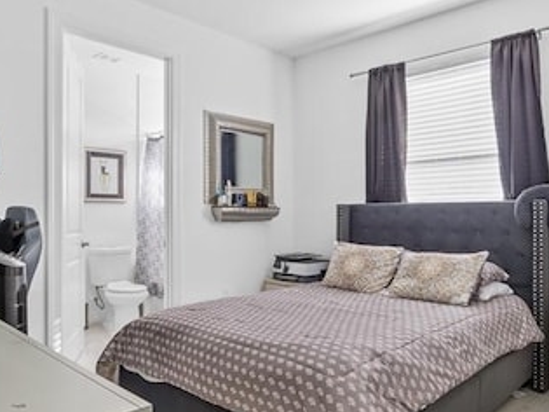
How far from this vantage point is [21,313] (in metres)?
1.85

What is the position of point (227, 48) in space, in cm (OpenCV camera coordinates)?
(-37, -135, 427)

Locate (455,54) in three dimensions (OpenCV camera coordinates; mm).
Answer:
(1393, -1139, 3552)

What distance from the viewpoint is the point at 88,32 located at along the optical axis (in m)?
3.44

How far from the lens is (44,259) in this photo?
3204 millimetres

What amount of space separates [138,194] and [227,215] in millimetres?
1811

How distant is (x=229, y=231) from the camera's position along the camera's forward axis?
423 centimetres

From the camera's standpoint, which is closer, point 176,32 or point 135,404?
point 135,404

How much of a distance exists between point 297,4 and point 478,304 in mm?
2509

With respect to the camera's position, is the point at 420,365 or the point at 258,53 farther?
the point at 258,53

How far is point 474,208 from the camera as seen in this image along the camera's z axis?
10.7ft

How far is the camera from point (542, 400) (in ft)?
8.90

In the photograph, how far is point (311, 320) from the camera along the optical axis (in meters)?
2.37

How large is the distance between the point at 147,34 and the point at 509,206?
9.50ft

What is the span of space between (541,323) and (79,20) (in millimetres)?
3616

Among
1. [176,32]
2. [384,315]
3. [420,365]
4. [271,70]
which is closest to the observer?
[420,365]

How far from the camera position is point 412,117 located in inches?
151

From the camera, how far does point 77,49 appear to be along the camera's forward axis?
4.38m

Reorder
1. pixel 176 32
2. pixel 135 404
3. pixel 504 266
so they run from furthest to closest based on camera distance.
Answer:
pixel 176 32
pixel 504 266
pixel 135 404

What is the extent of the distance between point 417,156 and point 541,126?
98 cm

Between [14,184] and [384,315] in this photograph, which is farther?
[14,184]

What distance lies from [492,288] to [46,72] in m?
3.13

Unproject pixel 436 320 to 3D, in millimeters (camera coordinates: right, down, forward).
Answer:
(835, 585, 2328)
